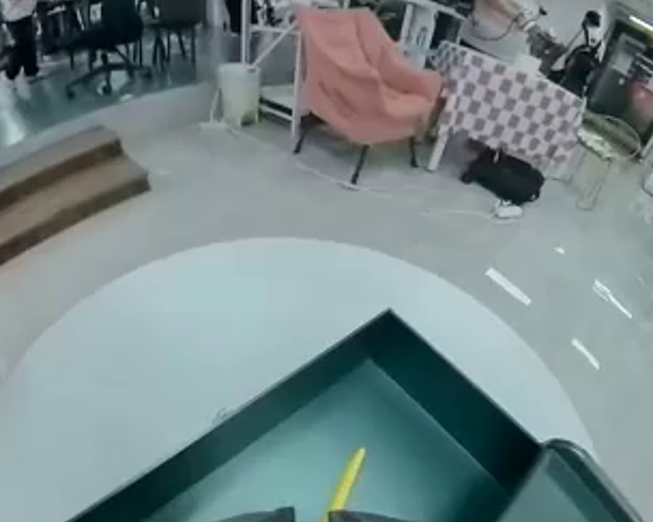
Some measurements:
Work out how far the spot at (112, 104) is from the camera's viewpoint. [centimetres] Roughly 197.6 cm from the viewpoint.
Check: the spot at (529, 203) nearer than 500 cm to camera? yes
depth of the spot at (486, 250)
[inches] I'd say 70.9 in.
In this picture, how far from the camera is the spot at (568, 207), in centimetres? It's about 260.3 cm away.
